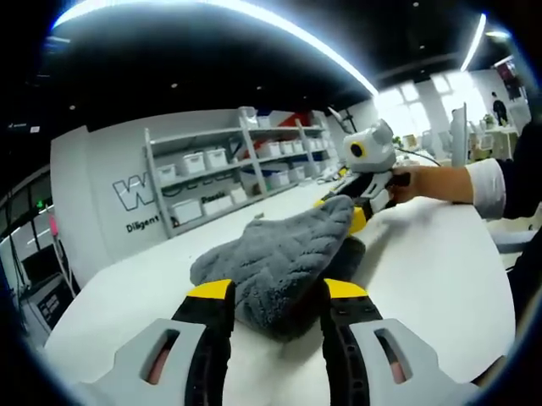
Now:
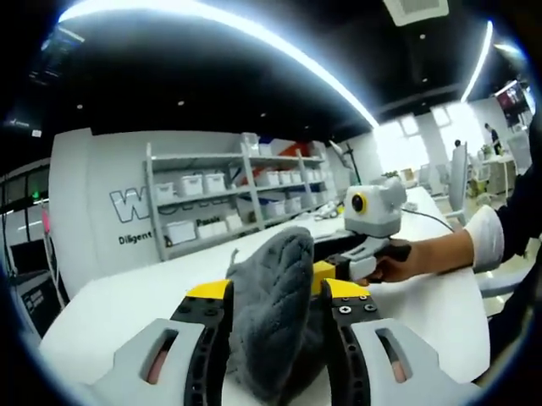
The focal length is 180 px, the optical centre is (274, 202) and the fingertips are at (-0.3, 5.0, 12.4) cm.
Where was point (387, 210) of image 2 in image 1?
[382, 148]
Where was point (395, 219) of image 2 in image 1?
[390, 154]
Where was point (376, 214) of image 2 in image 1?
[374, 155]
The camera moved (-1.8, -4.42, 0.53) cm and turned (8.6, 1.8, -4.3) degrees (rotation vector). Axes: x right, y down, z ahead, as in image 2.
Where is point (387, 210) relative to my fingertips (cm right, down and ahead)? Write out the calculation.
In image 1: (382, 148)
Lens distortion: too large to triangulate
Depth ≈ 20.6 cm
Right of the camera ≈ 15.1 cm
Down from the camera ≈ 1.0 cm
Offset = (right, down, depth) - fingertips = (15.1, 1.0, 20.6) - (-0.3, 5.0, 12.4) = (15.4, -4.0, 8.2) cm
Between the fingers? no
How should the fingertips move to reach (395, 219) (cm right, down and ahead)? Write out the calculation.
In image 1: (390, 154)
Lens distortion: too large to triangulate
Depth ≈ 20.4 cm
Right of the camera ≈ 16.4 cm
Down from the camera ≈ 2.3 cm
Offset = (right, down, depth) - fingertips = (16.4, 2.3, 20.4) - (-0.3, 5.0, 12.4) = (16.7, -2.7, 8.0) cm
Between the fingers? no
